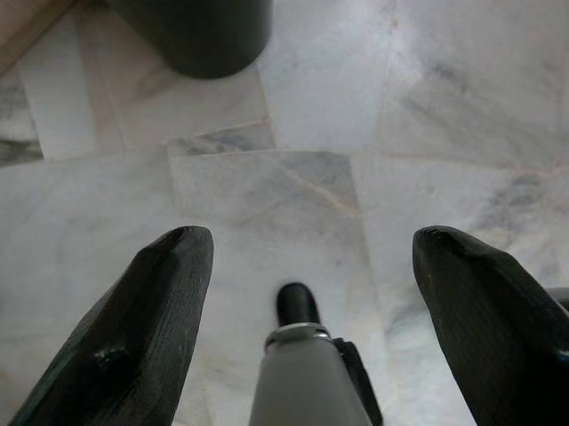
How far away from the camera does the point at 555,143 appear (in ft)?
2.156

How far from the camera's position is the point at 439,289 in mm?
87

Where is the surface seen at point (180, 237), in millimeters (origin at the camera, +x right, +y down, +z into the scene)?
(-25, 6, 85)

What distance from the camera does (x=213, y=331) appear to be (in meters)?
0.630

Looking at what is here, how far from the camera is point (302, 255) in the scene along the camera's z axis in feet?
2.079

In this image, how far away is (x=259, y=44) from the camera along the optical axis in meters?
0.607

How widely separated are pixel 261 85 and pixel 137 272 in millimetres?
636

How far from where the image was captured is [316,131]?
64.8cm

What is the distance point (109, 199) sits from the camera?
2.153 ft

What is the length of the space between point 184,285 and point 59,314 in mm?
719

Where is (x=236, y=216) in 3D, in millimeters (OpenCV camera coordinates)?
(-92, 7, 643)

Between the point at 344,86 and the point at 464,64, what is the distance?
0.231 metres

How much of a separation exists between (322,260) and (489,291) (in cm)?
57.0

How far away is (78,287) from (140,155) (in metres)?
0.265

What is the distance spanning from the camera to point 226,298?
0.634 m

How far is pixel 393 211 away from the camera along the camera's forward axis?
638 mm

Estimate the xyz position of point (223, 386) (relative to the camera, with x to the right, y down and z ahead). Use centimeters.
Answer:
(-11.1, 30.2, 62.3)

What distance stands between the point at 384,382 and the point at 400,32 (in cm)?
63.3
